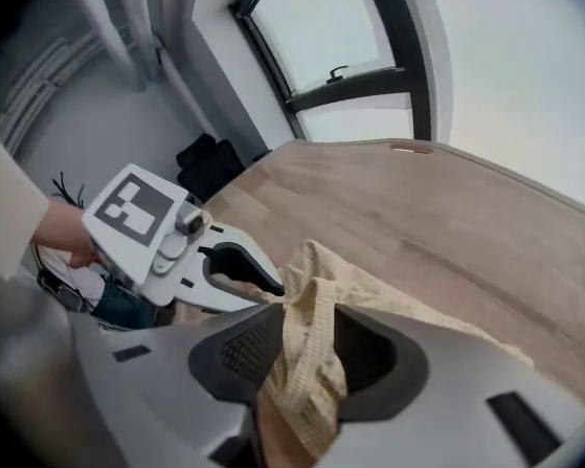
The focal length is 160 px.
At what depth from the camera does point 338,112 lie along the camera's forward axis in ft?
2.452

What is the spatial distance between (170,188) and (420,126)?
773 millimetres

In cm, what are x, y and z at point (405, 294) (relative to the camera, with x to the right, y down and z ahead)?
(13.1, 7.4, 15.3)

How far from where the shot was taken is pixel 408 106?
432 mm

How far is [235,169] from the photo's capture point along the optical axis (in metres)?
1.218

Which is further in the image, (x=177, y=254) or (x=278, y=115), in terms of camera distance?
(x=278, y=115)

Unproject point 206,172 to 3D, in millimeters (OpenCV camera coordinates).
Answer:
(-698, -487, 1142)

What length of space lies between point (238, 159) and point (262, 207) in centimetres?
100.9

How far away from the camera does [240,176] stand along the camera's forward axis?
76.2cm

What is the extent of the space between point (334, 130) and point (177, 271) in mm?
1104

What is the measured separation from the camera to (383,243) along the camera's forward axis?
0.210 metres

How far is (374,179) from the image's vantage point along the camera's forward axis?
30.6 centimetres

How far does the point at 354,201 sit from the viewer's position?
11.45 inches

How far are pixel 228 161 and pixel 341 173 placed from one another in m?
1.127

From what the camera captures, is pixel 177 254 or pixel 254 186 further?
pixel 254 186

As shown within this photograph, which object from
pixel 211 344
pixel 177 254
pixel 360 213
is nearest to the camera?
pixel 211 344

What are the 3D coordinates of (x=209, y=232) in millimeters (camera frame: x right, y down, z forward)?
(-89, -1, 162)

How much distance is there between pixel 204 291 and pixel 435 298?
0.802 ft

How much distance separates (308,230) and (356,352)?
0.237 meters

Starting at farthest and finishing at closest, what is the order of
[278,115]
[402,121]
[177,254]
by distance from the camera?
[278,115] → [402,121] → [177,254]

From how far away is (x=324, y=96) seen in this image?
699 mm

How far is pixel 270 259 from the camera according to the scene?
29.2cm

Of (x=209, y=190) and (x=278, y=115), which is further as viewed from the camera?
(x=209, y=190)
